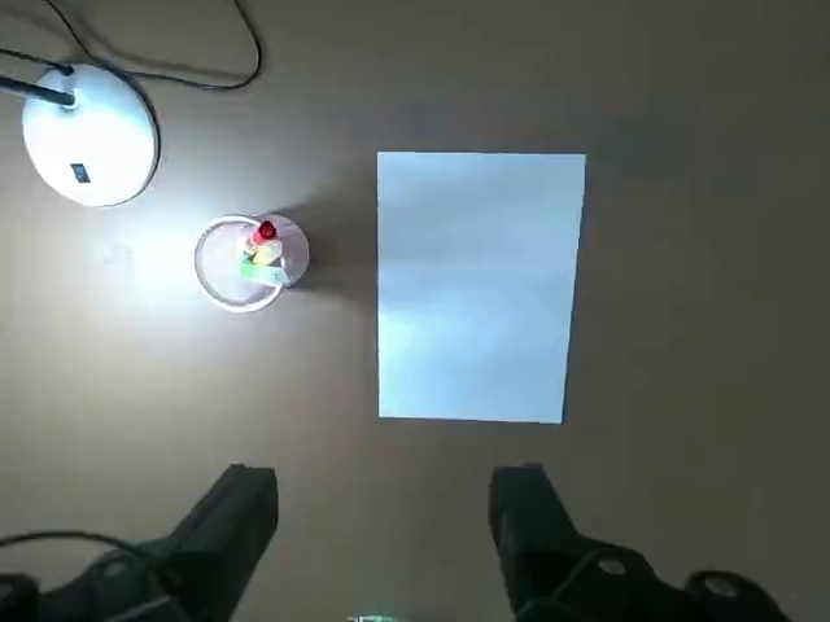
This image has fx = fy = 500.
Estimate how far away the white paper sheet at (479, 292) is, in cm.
55.5
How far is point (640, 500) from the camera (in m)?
0.601
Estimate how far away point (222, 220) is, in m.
0.444
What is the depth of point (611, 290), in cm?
54.0
